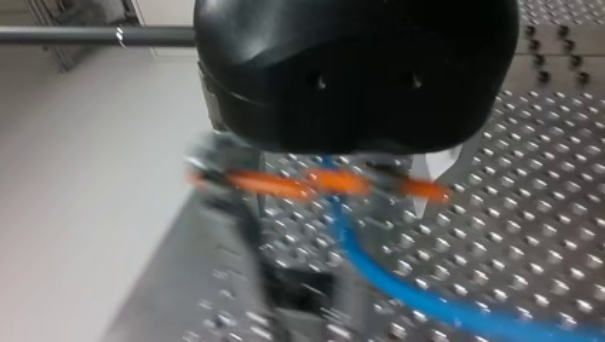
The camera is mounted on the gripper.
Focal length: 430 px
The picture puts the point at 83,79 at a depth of 194.3 centimeters.
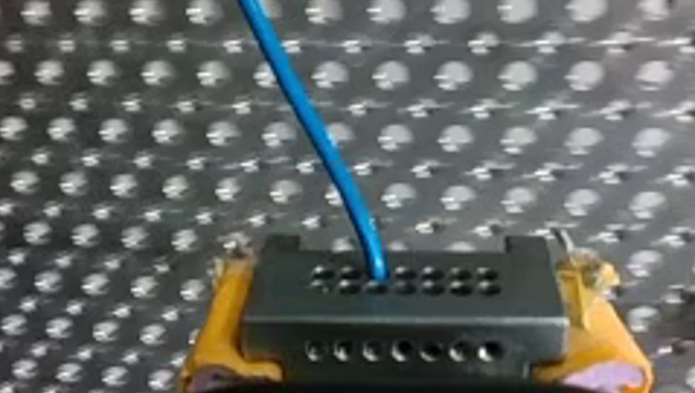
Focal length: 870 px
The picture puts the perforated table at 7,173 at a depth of 33.1 centimeters.
